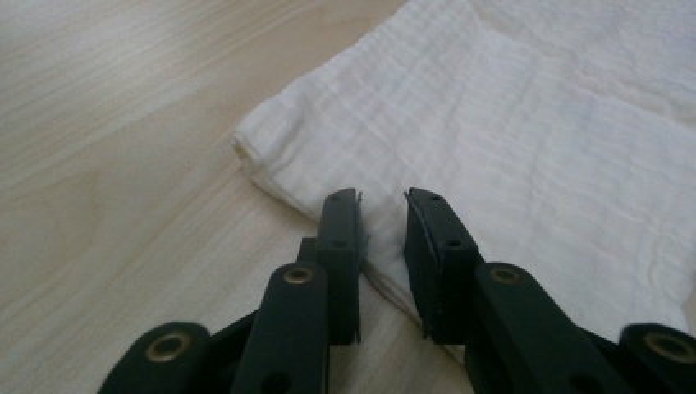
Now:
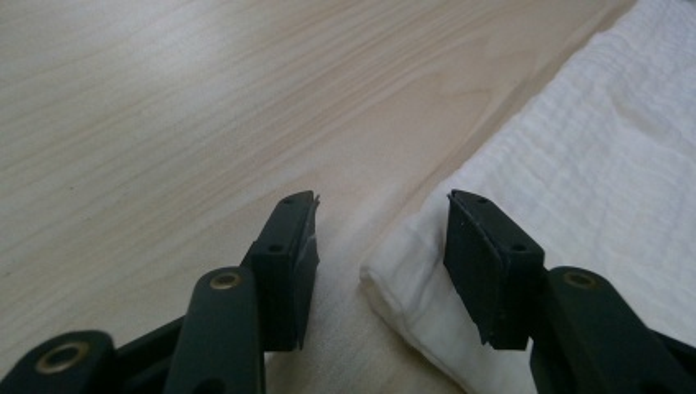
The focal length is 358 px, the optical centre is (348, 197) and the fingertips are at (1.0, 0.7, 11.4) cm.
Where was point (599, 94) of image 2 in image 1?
[462, 2]
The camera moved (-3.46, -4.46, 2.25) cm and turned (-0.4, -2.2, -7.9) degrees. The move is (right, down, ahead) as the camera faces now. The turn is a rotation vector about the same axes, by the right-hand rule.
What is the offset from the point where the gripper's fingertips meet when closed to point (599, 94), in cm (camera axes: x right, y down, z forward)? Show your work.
Match in image 1: (462, 2)
Lens distortion: small
With the camera's turn undone = (462, 2) rotated by (0.4, 2.2, 7.9) degrees = (504, 15)
Shift in x = 504 − 599 = -95 px
Pixels from centre = 504 − 348 = 156 px
Depth = (focal length × move right − pixels from centre × move ahead) / shift = (358 × (-3.46) − 156 × 2.25) / (-95) = (-1238.68 − 351) / (-95) = -1589.68 / (-95) = 16.7 cm
Right of the camera ≈ 11.9 cm
Down from the camera ≈ -4.9 cm
Offset = (right, down, depth) − fingertips = (11.9, -4.9, 16.7) − (1.0, 0.7, 11.4) = (10.9, -5.6, 5.3) cm
If I closed now, would that point be between the fingertips? no
